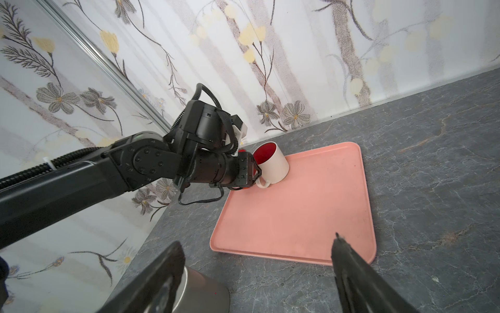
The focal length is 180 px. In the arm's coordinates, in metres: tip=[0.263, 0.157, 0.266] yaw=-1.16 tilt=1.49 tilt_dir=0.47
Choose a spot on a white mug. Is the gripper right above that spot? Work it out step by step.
White mug: at (273, 164)
Going straight down, the gripper lands: below the image
Error right in the image: about -0.058 m
Error up in the image: about 0.312 m
Image right, in the arm's axes = (cos(yaw), sin(yaw)) = (cos(-1.16), sin(-1.16)) = (0.399, -0.917)
Image up, in the arm's axes = (-sin(yaw), cos(yaw)) = (0.917, 0.399)
Move = error right * image right + error up * image up = -0.058 * (0.399, -0.917) + 0.312 * (0.917, 0.399) = (0.263, 0.178) m
New position = tip + move = (0.263, 0.157) + (0.263, 0.178) = (0.526, 0.335) m
Distance to move = sqrt(0.263^2 + 0.178^2) = 0.318 m
Lined up (within 0.02 m)? 0.318 >= 0.02, so no
